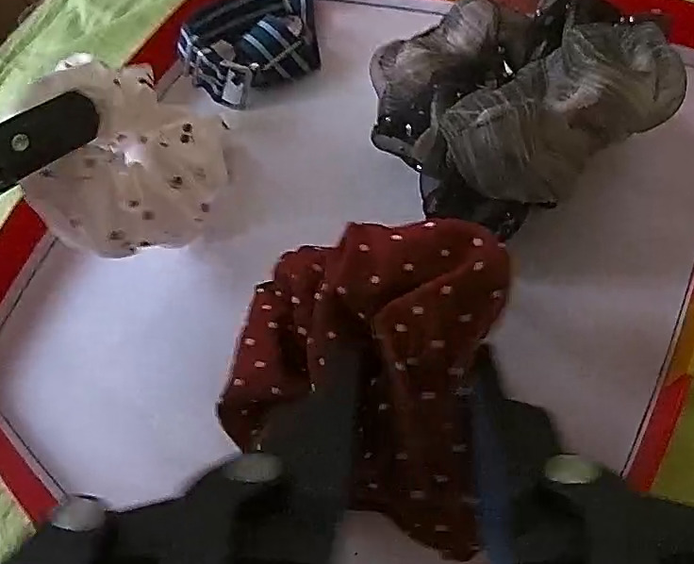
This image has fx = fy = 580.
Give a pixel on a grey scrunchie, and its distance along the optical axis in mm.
(x=529, y=94), 130 millimetres

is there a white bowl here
no

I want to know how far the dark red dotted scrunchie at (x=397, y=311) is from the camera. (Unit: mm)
109

